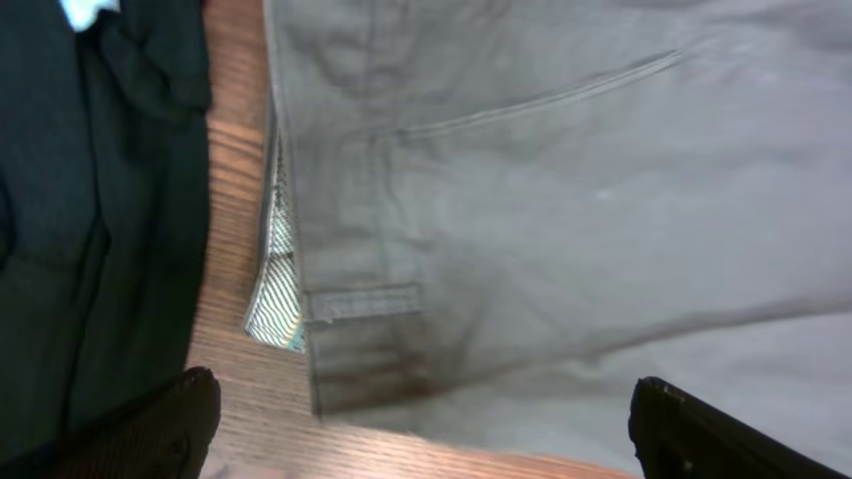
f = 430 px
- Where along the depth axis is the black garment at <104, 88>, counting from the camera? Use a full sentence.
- Seen from the camera, the black garment at <104, 88> lies at a depth of 164mm.
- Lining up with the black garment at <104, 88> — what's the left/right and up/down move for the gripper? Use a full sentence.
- The horizontal and vertical correction to target the black garment at <104, 88> is 123mm left and 52mm up.
